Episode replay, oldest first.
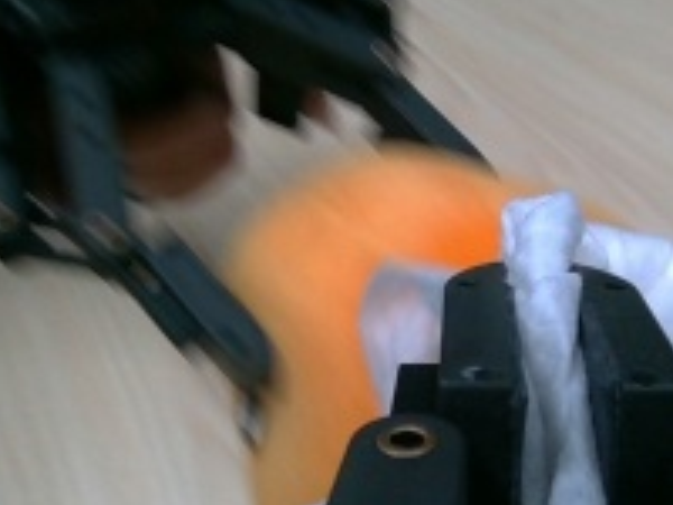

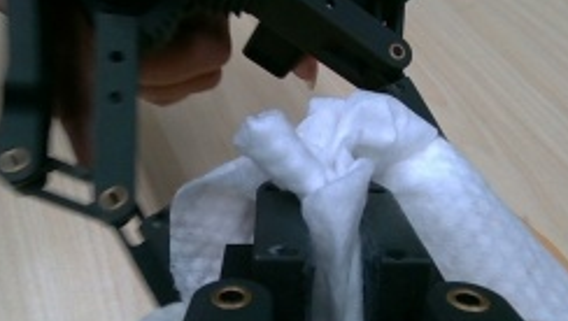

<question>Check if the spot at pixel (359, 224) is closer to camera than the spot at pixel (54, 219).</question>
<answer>Yes</answer>
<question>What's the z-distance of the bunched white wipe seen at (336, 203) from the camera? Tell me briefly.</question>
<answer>87 millimeters or so.</answer>
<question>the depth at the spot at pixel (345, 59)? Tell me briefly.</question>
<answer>Its depth is about 147 millimeters.</answer>
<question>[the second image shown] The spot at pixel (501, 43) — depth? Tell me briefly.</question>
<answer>Depth: 328 millimeters.</answer>
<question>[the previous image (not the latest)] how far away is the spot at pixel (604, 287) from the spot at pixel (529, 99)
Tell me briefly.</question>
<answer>Around 283 millimeters.</answer>
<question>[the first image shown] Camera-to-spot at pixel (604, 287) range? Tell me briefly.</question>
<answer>It's roughly 94 millimeters from the lens.</answer>
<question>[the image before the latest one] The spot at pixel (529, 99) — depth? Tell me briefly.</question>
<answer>358 millimeters.</answer>
